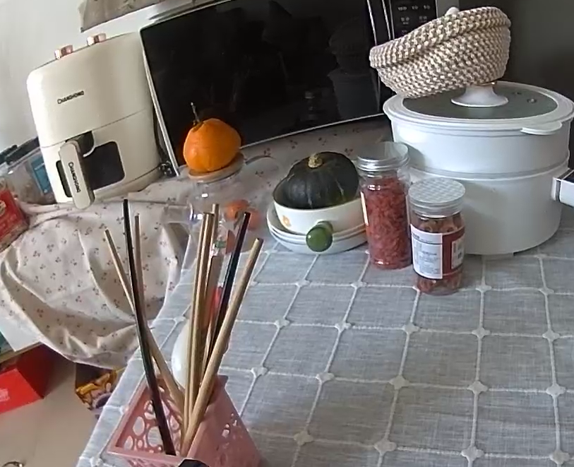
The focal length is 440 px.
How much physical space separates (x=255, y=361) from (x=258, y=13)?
1.596ft

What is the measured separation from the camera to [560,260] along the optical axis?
44.8 cm

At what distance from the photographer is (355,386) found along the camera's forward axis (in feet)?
1.240

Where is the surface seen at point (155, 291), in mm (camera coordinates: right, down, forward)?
(-247, 95, 784)

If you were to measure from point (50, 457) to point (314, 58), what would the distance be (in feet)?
3.137

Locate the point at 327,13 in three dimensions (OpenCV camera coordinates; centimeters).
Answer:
(4.0, -33.7, 60.3)

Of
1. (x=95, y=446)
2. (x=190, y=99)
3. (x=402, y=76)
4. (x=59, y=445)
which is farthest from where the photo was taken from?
(x=59, y=445)

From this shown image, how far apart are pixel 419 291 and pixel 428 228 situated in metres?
0.087

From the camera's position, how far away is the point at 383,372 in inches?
15.10

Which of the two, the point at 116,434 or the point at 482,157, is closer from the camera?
the point at 116,434

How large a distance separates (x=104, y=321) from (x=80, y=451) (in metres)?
0.311

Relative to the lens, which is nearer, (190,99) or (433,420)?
(433,420)

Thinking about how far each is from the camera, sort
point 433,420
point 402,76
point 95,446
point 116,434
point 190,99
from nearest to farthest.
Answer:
point 116,434 < point 433,420 < point 95,446 < point 402,76 < point 190,99

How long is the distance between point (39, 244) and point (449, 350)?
2.397 feet

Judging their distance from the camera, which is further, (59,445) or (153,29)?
(59,445)

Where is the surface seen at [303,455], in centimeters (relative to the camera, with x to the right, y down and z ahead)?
(0.8, 18.2, 32.9)

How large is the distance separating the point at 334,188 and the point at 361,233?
0.226ft

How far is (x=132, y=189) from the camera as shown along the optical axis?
0.757 m

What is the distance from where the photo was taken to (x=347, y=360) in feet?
1.340

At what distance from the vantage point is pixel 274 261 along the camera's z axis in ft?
1.958

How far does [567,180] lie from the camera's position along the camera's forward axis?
16.19 inches

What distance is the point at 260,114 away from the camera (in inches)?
26.61

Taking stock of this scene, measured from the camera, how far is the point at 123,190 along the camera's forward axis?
2.466 ft
